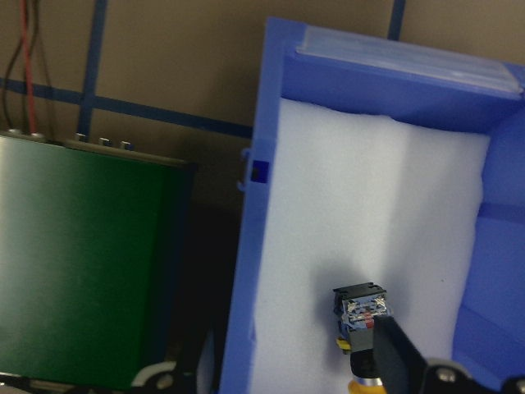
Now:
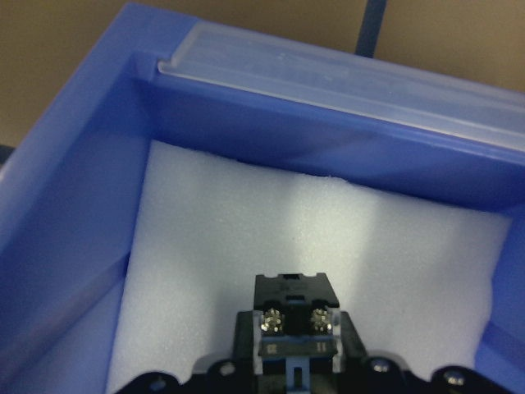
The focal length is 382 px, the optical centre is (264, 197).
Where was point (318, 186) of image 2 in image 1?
[373, 122]
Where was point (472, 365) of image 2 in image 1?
[474, 232]
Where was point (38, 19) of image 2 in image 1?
[194, 29]
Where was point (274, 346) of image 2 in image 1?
moved
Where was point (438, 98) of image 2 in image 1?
[443, 62]
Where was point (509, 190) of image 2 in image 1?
[487, 116]
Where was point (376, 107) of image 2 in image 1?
[411, 67]
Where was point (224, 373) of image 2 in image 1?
on the gripper
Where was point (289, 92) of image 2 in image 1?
[364, 60]
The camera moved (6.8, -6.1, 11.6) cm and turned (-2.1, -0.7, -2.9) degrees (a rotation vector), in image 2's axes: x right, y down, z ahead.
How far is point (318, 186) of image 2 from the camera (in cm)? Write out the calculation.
Match in image 1: (373, 122)
Lens distortion: small
Without the rotation = (373, 122) rotated by (2.1, 0.7, 2.9) degrees = (383, 113)
Shift in y = 113 - 186 = -73 px
Pixels from centre = 113 - 197 = -84 px
Depth = (focal length * move down - pixels from centre * move ahead) / shift = (382 * (-6.1) - (-84) * 11.6) / (-73) = (-2330.2 - (-974.4)) / (-73) = -1355.8 / (-73) = 18.6 cm
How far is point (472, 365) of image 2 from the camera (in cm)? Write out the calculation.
Match in image 1: (474, 232)
Lens distortion: small
Without the rotation = (474, 232) rotated by (2.1, 0.7, 2.9) degrees = (478, 229)
Shift in y = 229 - 365 = -136 px
Pixels from centre = 229 - 197 = 32 px
Depth = (focal length * move down - pixels from centre * move ahead) / shift = (382 * (-6.1) - 32 * 11.6) / (-136) = (-2330.2 - 371.2) / (-136) = -2701.4 / (-136) = 19.9 cm
